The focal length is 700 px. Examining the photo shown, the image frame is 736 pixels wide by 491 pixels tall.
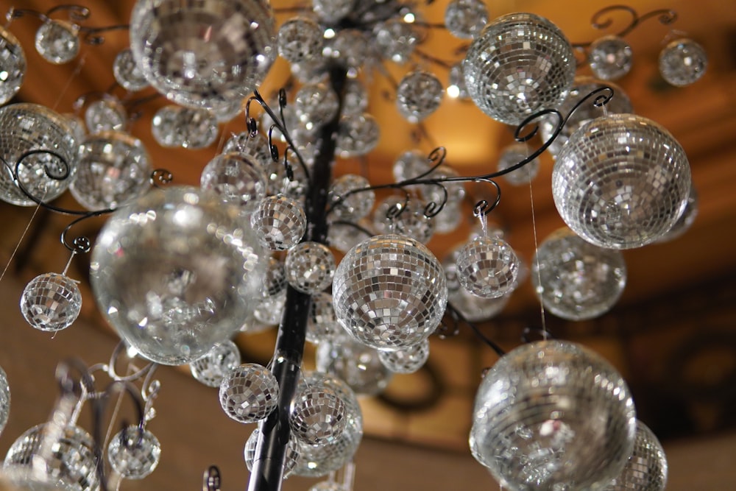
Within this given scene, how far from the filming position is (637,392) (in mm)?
5430

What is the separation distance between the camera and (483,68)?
5.27 feet

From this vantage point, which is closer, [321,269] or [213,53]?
[213,53]

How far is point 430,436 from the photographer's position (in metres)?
5.28

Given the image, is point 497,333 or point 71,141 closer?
point 71,141

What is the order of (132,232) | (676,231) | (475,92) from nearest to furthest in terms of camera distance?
1. (132,232)
2. (475,92)
3. (676,231)

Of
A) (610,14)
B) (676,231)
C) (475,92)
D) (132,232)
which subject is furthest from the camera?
(610,14)

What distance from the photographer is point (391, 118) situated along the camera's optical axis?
612 centimetres

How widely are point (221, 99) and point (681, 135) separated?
198 inches

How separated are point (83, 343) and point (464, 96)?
10.0ft

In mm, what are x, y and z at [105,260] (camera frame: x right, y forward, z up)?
(-404, 1070, -24)

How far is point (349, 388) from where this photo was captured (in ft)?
5.88

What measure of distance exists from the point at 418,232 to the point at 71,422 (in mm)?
1063

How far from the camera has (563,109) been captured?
6.52 feet

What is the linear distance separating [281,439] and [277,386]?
117 millimetres

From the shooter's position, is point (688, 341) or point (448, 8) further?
point (688, 341)

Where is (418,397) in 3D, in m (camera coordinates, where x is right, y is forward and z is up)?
(0.39, 5.42, -1.19)

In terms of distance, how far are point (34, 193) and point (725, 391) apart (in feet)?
16.1

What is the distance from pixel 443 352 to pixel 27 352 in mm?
3119

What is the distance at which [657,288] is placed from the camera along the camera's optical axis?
5812 millimetres

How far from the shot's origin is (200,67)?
1141 millimetres

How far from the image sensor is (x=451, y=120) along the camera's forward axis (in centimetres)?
612

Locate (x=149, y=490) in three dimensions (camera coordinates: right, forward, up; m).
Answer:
(-1.29, 4.09, -1.44)
